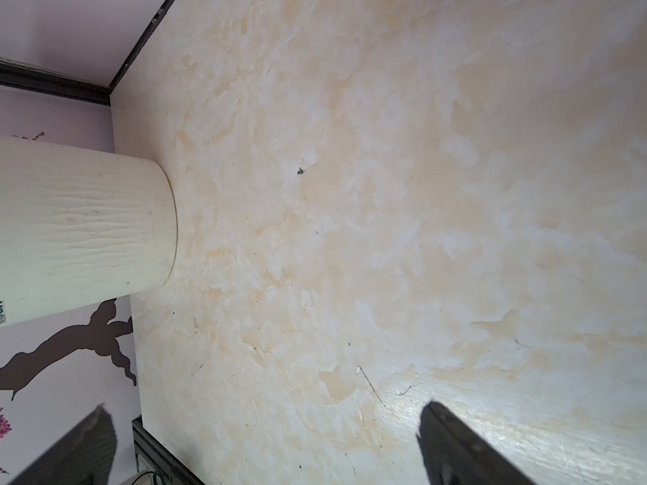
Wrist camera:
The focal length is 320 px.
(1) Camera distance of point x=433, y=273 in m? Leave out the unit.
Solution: 0.246
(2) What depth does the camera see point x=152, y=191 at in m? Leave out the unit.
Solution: 0.453
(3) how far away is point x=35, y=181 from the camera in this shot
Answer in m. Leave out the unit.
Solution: 0.328
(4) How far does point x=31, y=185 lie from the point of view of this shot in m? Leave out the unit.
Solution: 0.323
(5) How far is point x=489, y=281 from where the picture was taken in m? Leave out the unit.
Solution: 0.226
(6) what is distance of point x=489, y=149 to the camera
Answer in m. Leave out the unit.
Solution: 0.221
